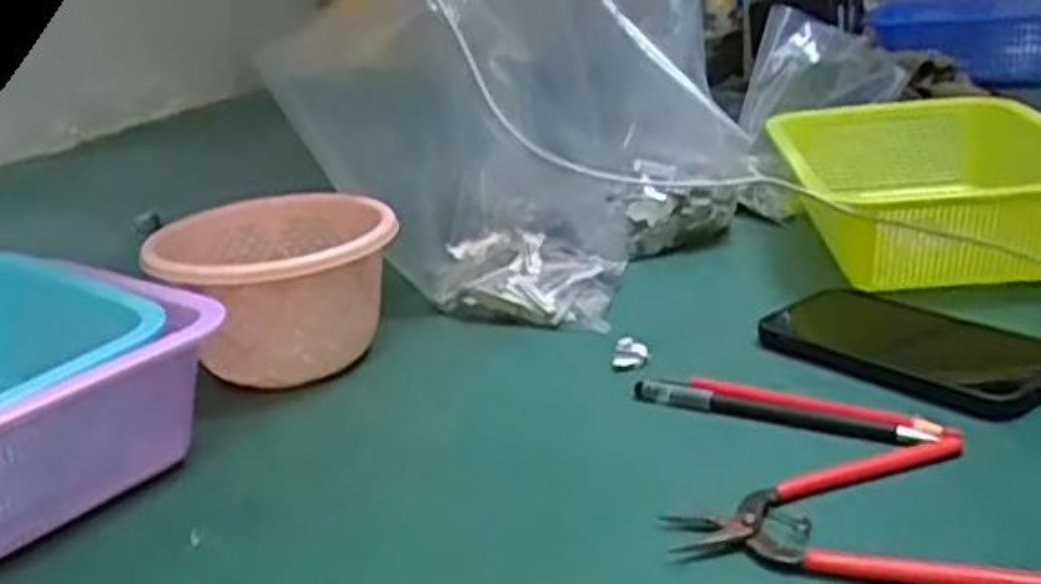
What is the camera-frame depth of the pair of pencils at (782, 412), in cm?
53.0
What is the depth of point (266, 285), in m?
0.604
